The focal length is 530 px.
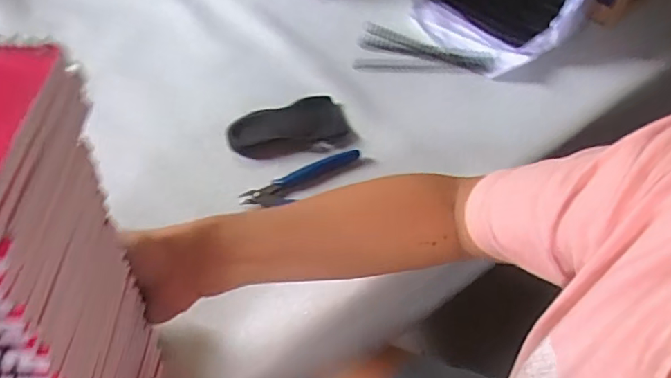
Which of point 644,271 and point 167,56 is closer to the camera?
point 644,271

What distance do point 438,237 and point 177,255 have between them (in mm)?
175

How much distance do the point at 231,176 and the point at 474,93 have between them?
0.273 m

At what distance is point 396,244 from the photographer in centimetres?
37.5

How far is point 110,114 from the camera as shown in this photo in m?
0.558

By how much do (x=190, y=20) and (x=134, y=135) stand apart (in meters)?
0.180

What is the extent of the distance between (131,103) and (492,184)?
0.398 metres

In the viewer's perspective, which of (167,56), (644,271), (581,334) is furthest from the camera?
(167,56)

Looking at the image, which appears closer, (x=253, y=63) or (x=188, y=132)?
(x=188, y=132)

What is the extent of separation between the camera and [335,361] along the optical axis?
1.595 feet

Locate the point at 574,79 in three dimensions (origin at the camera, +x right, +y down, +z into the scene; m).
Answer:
(0.262, -0.119, 0.585)

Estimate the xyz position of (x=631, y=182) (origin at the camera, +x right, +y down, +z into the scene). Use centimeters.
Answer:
(14.5, -0.3, 26.2)

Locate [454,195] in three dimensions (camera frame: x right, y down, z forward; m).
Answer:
(0.086, 0.005, 0.383)

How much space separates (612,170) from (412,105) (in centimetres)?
30.8

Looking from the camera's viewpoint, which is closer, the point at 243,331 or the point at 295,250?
the point at 295,250

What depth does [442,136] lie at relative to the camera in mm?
544

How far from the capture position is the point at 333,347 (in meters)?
0.462

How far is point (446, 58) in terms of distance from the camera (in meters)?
0.606

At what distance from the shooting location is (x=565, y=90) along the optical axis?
57.6cm

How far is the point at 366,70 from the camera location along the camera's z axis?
23.60 inches

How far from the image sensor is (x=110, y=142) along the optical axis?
53.1 centimetres

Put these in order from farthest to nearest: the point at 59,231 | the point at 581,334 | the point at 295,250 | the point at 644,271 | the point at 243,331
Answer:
the point at 243,331 > the point at 295,250 > the point at 581,334 > the point at 644,271 > the point at 59,231

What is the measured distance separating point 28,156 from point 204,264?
175 millimetres
